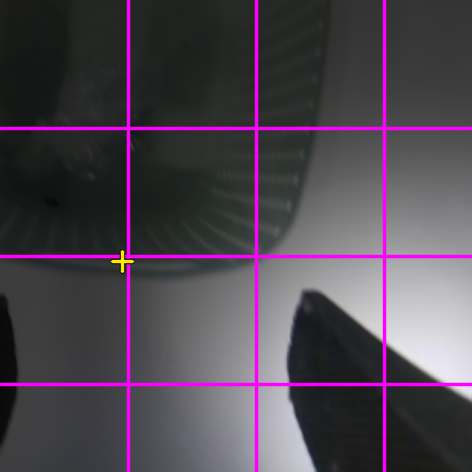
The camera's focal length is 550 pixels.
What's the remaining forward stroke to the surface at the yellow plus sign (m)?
Still 0.102 metres.
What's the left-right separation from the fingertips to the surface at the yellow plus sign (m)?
That's 0.011 metres to the left.
